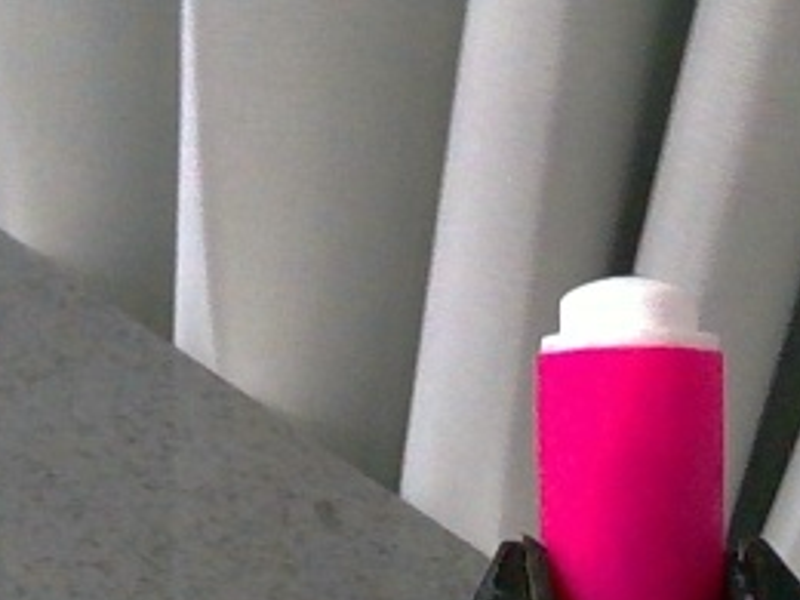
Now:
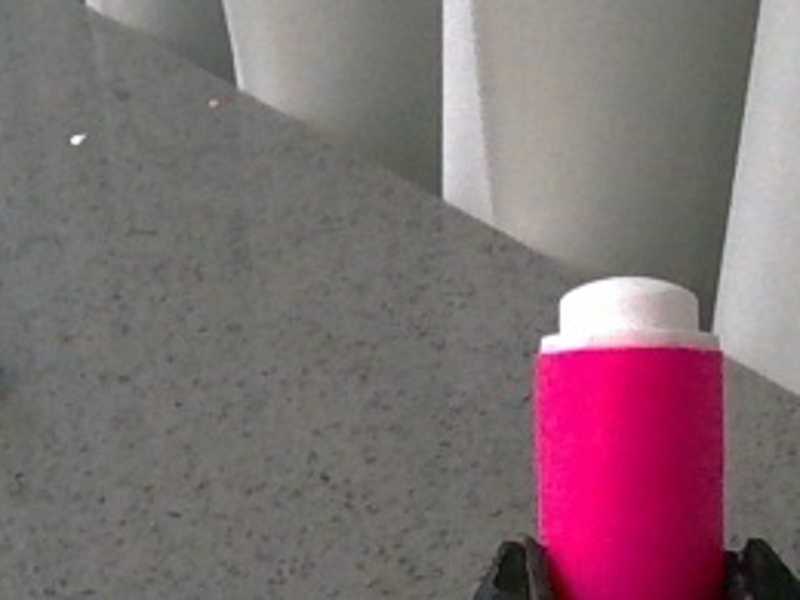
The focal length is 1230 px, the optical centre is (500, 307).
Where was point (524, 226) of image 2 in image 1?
[243, 371]
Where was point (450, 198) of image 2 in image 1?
[179, 342]
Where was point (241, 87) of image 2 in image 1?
out of view
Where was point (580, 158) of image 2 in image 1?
[291, 320]
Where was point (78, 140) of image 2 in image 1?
out of view
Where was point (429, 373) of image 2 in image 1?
[138, 512]
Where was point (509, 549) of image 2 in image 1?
on the gripper
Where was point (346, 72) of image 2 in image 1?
[91, 219]
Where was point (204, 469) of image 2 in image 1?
out of view
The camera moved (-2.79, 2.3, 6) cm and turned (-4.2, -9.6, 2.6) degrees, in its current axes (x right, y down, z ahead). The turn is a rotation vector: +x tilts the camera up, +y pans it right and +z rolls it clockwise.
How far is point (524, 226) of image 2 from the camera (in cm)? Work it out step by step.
Same point in image 1: (243, 371)
Lens distortion: small
Corrected for the turn = (243, 371) rotated by (4.2, 9.6, -2.6) degrees = (454, 287)
Disparity in x = 454 - 524 = -70 px
Pixels from centre = 454 - 500 = -46 px
Depth = (focal length × move right - pixels from centre × move ahead) / disparity = (1230 × (-2.79) - (-46) × 6) / (-70) = (-3431.7 - (-276)) / (-70) = -3155.7 / (-70) = 45.1 cm
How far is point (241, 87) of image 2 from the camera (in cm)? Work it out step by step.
Same point in image 1: out of view, so can't triangulate
Depth ≈ 54.5 cm
